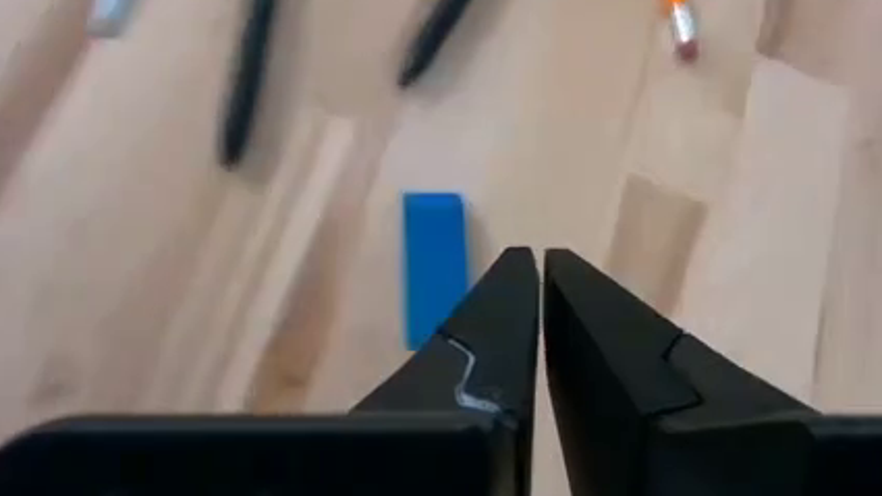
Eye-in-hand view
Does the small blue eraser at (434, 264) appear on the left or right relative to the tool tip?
left
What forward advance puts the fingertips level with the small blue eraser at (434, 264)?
3.8 inches
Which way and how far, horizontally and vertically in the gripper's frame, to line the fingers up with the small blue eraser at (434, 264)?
1.1 inches left; 1.9 inches down
